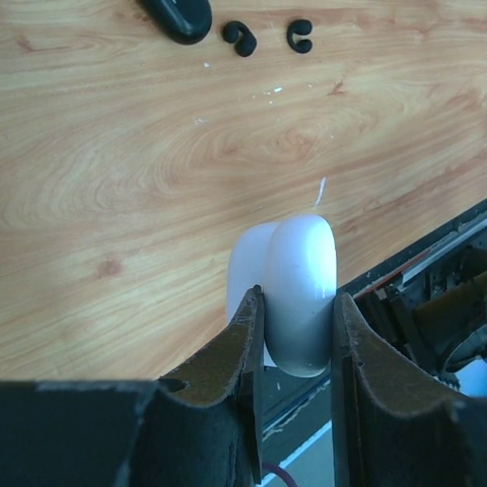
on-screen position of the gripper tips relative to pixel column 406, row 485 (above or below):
above
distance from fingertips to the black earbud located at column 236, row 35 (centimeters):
25.3
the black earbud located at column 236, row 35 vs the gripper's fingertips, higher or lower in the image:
higher
